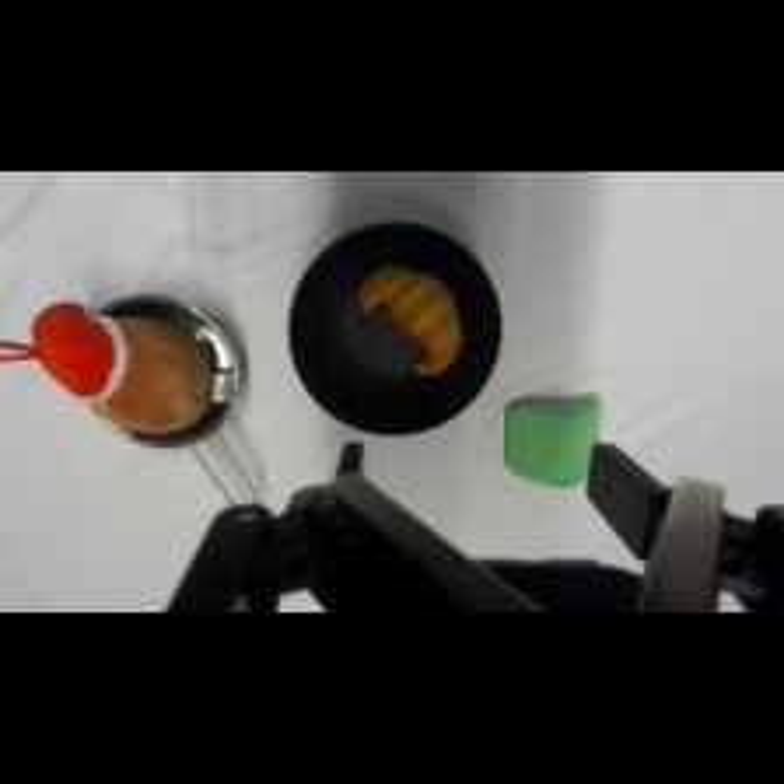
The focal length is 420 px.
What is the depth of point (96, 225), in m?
0.37
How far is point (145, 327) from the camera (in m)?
0.35
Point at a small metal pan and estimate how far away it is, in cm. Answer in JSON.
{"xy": [208, 358], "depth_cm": 39.3}
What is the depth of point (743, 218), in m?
0.40
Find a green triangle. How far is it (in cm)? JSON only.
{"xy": [551, 439], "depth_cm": 41.0}
